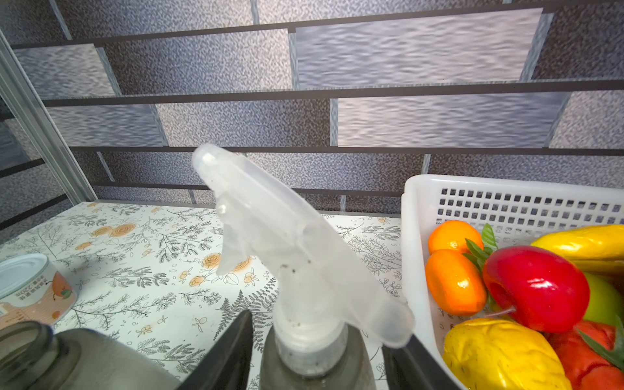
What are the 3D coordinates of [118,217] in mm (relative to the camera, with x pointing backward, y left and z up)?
(-451, 407, -39)

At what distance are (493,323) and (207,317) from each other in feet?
0.93

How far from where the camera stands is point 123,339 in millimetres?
242

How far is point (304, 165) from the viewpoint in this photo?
43.9 cm

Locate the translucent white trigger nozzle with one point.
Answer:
(287, 236)

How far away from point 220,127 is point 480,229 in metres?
0.46

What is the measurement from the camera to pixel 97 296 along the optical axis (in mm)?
291

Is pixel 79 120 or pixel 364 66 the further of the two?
pixel 79 120

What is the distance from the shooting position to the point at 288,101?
39.0 cm

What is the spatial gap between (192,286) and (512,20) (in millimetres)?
555

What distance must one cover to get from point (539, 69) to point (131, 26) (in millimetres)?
647

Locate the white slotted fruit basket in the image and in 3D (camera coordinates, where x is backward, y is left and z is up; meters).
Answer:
(415,209), at (-0.243, -0.112, -0.013)

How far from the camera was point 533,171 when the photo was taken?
1.246 ft

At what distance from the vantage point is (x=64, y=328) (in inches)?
10.06

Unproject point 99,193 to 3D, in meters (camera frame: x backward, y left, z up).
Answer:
(-0.553, 0.548, 0.008)

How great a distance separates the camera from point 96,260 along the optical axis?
348mm

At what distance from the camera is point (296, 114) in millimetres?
398

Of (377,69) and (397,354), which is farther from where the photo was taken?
(377,69)

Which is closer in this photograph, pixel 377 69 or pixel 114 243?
pixel 377 69
